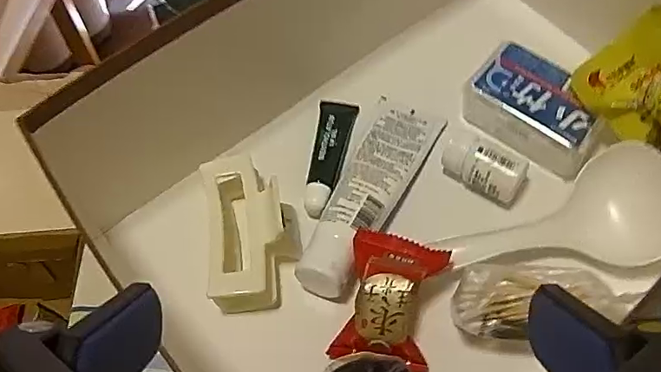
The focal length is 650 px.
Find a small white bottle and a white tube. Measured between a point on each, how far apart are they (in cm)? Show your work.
Small white bottle: pixel (473, 159), depth ~ 35.6 cm
White tube: pixel (395, 144), depth ~ 38.0 cm
Offset in the image plane ~ 4.2 cm
Depth offset = 38.0 - 35.6 = 2.4 cm
Distance = sqrt(offset in the image plane**2 + depth offset**2) = sqrt(4.2**2 + 2.4**2) = 4.8 cm
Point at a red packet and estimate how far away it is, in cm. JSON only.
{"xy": [391, 265], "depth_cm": 31.3}
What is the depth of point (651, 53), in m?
0.331
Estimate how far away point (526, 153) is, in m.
0.380
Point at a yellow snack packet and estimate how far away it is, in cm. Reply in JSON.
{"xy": [642, 81], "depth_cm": 33.8}
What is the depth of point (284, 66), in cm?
38.1
